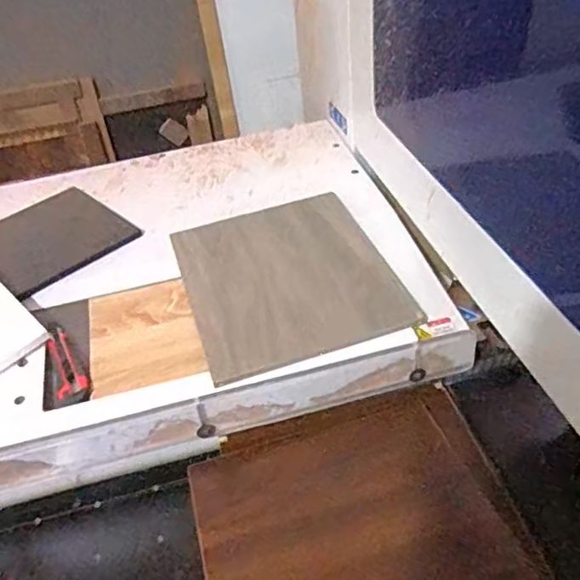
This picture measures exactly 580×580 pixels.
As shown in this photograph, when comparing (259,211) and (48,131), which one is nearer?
(259,211)

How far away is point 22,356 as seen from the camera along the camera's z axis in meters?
0.82

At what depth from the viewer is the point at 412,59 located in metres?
0.84

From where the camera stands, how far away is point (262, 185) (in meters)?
1.11

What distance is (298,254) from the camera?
92.6 centimetres

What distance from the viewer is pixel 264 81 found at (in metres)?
1.95

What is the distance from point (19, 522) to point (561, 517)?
0.70 m

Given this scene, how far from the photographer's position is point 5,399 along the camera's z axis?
0.77m

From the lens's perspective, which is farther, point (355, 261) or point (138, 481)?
point (355, 261)

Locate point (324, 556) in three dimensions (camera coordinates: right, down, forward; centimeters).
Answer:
(4.0, 30.7, 68.0)

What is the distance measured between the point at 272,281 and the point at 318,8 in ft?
2.05

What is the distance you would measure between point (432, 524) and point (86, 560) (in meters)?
0.43

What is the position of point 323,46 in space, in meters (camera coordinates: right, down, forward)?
(0.069, -0.498, 1.205)

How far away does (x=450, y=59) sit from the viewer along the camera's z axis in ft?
2.75

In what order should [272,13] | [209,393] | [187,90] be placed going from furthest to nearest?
1. [187,90]
2. [272,13]
3. [209,393]

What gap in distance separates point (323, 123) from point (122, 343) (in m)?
0.67

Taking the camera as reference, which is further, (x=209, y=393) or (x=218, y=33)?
(x=218, y=33)

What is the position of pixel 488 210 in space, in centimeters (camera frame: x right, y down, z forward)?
(30.7, -12.3, 91.1)

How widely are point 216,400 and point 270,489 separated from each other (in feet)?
0.44

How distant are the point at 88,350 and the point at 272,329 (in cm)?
26.6

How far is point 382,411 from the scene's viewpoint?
32.84 inches

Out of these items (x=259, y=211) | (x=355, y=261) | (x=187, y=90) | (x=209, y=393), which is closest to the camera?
(x=209, y=393)

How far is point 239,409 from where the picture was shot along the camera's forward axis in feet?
2.55
